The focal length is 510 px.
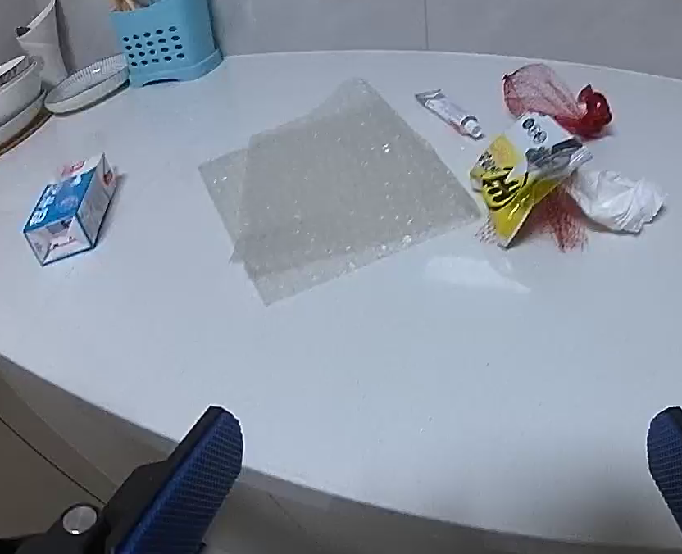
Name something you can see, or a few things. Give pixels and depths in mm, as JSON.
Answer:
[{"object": "crumpled white bag", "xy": [620, 199], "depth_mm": 298}, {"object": "bubble wrap sheet", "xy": [338, 188], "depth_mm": 405}, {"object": "yellow packet", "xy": [514, 177], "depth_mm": 320}, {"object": "small tube", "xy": [450, 115], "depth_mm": 443}, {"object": "white counter", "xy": [519, 363], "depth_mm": 258}]

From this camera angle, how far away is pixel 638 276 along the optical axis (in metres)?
0.282

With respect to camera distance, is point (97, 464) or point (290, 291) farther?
point (97, 464)

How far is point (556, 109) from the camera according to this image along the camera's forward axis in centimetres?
41.3

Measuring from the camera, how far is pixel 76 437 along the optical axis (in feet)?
1.793

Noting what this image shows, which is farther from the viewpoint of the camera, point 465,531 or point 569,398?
point 569,398

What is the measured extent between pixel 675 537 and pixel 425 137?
1.235 feet

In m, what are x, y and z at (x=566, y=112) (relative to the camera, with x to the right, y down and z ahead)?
(0.199, -0.152, 0.407)

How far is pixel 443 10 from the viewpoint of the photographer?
21.67 inches

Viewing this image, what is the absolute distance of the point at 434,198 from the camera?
374mm

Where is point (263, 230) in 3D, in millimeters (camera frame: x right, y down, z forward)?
(-60, -35, 383)

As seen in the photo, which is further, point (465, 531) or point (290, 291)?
point (290, 291)

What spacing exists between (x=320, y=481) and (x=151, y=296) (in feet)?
0.640

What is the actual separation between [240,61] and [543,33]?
0.429 m

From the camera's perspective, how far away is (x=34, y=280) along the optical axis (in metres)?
0.404

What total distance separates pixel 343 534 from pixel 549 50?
22.24 inches

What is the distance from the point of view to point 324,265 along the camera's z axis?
34.3 centimetres

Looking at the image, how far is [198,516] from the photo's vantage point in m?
0.090
